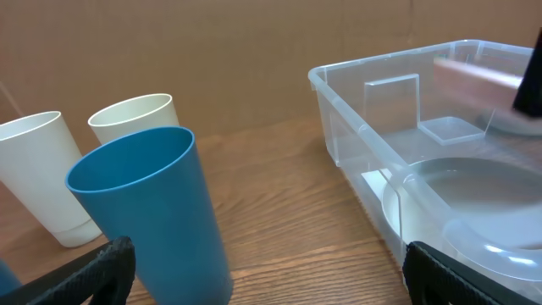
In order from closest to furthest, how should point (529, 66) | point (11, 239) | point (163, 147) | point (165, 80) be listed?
1. point (529, 66)
2. point (163, 147)
3. point (11, 239)
4. point (165, 80)

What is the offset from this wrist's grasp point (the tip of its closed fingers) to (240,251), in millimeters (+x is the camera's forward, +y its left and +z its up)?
(221, 37, -79)

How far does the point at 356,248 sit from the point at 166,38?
48.4 cm

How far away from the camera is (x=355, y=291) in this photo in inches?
9.95

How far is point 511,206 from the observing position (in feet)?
0.987

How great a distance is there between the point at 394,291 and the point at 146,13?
561mm

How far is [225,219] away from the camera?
36.7 centimetres

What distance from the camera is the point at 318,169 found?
43.5cm

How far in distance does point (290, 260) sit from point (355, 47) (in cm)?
46.0

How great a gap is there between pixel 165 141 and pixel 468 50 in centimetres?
47.2

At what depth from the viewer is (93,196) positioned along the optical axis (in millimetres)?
162

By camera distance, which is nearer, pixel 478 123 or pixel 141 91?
pixel 478 123

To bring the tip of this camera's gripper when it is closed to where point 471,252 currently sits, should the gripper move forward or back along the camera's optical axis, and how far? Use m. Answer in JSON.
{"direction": "forward", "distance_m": 0.046}

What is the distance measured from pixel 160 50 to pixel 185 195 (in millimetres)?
433

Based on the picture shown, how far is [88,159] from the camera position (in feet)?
0.685

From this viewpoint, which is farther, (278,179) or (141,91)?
(141,91)

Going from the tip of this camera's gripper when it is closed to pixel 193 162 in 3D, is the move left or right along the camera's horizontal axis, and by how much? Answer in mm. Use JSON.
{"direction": "left", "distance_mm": 55}

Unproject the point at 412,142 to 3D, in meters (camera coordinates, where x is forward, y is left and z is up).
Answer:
(0.451, -0.230, 0.018)

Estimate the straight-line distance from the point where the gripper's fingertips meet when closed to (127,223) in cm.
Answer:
12.0

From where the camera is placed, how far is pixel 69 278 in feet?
0.214

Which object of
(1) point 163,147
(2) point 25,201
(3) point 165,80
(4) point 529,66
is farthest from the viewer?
(3) point 165,80

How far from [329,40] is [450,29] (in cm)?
26.4

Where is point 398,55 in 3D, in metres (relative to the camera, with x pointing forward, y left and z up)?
(0.434, -0.199, 0.156)

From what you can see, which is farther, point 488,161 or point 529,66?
point 488,161

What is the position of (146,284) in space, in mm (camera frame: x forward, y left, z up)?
(212, 98, -102)

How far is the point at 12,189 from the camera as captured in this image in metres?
0.317

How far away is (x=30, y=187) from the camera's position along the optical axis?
12.40 inches
